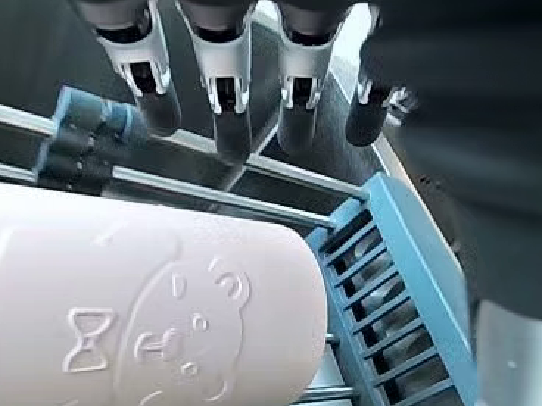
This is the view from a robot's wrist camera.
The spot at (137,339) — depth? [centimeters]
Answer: Roughly 12.6 centimeters from the viewpoint.
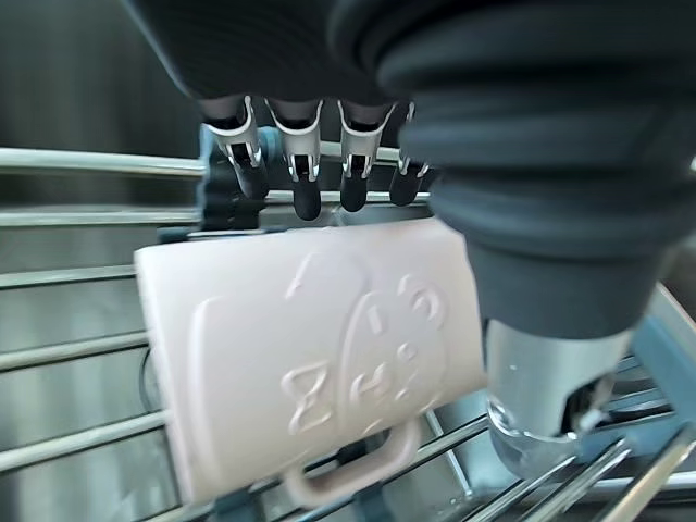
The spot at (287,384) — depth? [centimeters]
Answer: Roughly 9.3 centimeters from the viewpoint.
